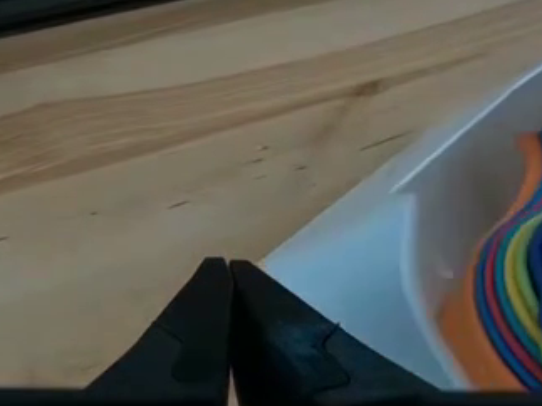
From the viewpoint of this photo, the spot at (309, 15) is 10.8 inches away.
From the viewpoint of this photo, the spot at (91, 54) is 9.3 inches away.
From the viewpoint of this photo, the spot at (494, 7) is 12.3 inches away.
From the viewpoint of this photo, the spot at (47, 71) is 9.0 inches away.
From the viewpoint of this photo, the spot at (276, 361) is 2.9 inches away.
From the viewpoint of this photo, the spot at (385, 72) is 11.2 inches away.
